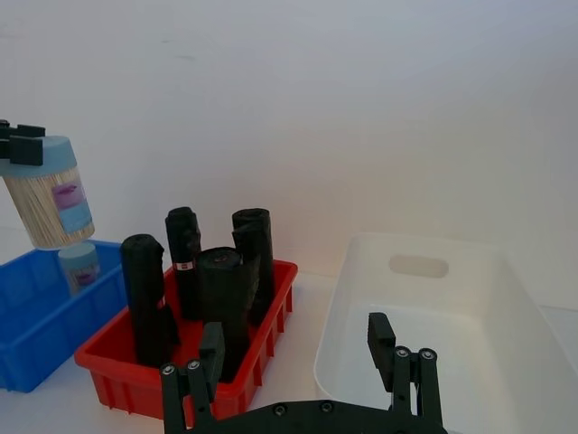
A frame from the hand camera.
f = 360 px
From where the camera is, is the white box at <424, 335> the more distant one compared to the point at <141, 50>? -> No.
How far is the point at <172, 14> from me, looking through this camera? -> 53 cm.
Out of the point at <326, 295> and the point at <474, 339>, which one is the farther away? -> The point at <326, 295>.
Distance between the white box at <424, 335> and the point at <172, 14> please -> 58 cm.
